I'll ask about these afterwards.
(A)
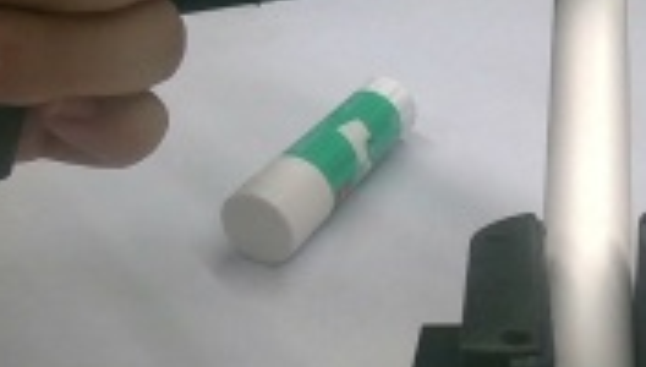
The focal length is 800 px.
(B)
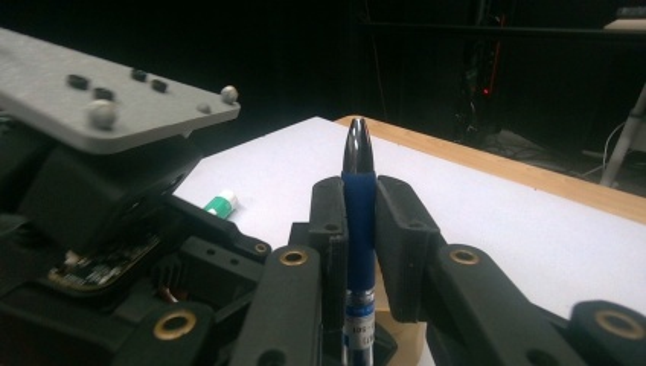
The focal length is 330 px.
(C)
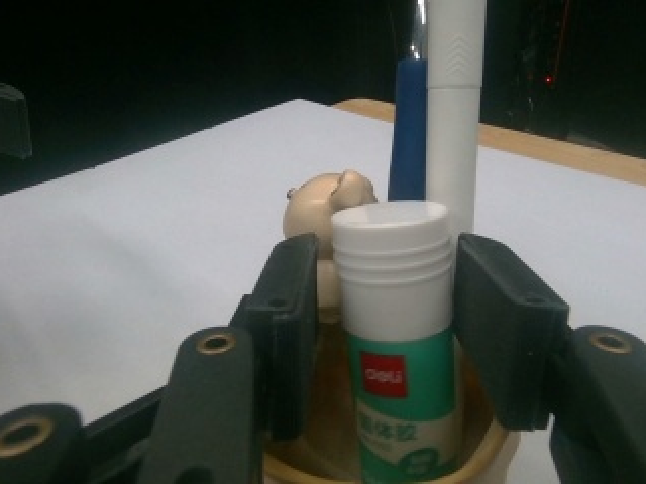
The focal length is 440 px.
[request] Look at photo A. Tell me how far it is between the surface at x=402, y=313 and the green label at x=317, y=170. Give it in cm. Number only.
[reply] 5.7
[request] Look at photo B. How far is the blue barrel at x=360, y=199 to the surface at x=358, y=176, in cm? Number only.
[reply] 0.8
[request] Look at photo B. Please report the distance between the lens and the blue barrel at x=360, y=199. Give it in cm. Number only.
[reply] 11.1
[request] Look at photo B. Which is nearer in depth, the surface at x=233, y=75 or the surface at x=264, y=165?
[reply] surface at x=264, y=165
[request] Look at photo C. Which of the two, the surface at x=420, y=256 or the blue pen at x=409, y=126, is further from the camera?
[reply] blue pen at x=409, y=126
